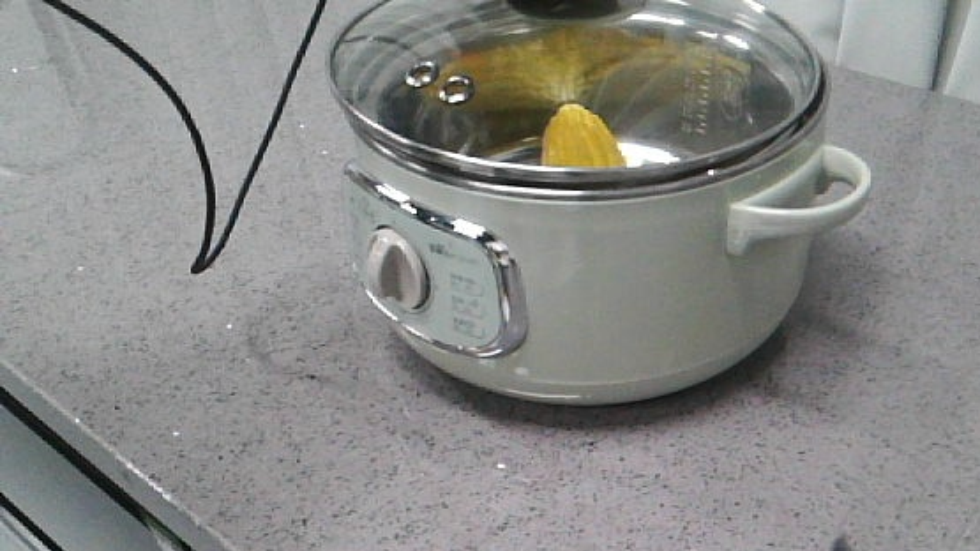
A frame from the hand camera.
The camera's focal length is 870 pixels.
(1) If x-coordinates increased from the right edge toward the left edge, would the pot handle have a lower x-coordinate than the round knob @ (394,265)?
(A) yes
(B) no
Solution: A
(2) Of the two upright gridlines in a rule-of-thirds overlay, which one, left or right, is closer to the pot handle?
(A) left
(B) right
Solution: B
(3) After a horizontal mirror of the image, is the lid found to the right or left of the round knob?
(A) left
(B) right
Solution: A
